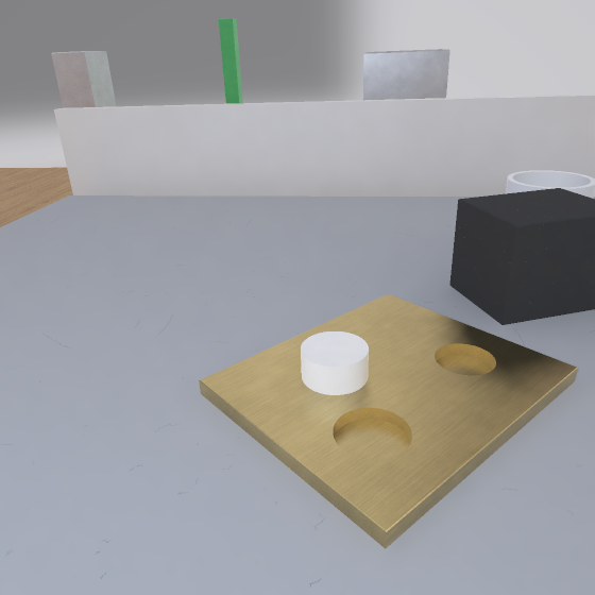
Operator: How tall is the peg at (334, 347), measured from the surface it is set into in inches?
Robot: Around 0.8 inches.
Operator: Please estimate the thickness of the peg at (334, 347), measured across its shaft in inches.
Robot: Around 1.7 inches.
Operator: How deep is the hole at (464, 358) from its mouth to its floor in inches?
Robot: Around 0.4 inches.
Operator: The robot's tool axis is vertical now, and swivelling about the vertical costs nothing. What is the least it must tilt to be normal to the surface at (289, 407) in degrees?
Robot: Around 0 deg.
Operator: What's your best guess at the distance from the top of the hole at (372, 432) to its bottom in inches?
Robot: Around 0.3 inches.
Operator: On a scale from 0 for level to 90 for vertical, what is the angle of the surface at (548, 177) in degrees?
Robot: Around 89 deg.
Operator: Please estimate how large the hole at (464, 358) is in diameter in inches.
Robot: Around 1.5 inches.
